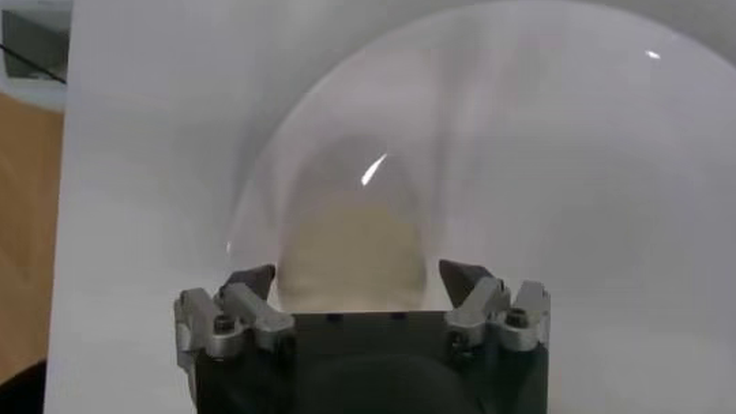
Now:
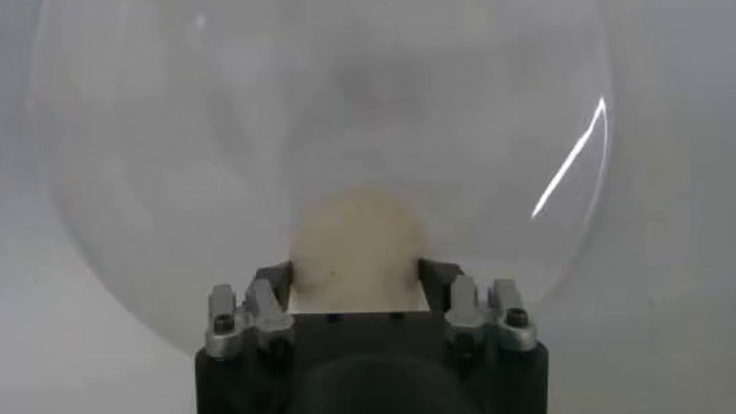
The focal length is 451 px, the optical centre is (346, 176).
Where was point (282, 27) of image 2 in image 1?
[478, 215]
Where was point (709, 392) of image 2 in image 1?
out of view
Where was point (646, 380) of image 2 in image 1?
out of view
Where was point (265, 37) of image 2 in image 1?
[457, 220]
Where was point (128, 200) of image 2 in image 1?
hidden
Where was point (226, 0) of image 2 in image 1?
[430, 175]
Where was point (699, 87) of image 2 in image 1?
out of view
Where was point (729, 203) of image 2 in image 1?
out of view
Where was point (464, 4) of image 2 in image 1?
[683, 242]
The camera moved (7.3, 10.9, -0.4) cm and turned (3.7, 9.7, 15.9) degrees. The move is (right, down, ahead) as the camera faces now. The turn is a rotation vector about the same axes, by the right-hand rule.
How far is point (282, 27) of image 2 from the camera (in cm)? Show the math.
In image 1: (478, 215)
Lens distortion: small
With the camera's turn undone = (478, 215) rotated by (-3.7, -9.7, -15.9) degrees = (409, 216)
Shift in y = 216 - 27 = 189 px
Pixels from centre = 216 - 176 = 40 px
Depth = (focal length × move down - pixels from centre × move ahead) / shift = (451 × 10.9 - 40 × (-0.4)) / 189 = (4915.9 - (-16)) / 189 = 4931.9 / 189 = 26.1 cm
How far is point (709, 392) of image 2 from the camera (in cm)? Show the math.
In image 1: out of view, so can't triangulate
Depth by eye ≈ 27.8 cm
